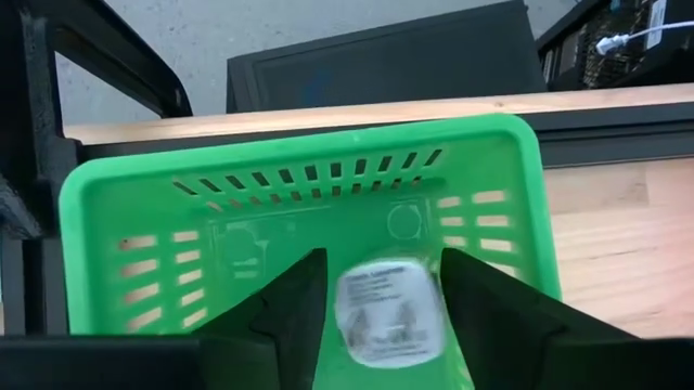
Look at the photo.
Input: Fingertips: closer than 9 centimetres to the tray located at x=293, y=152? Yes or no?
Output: Yes
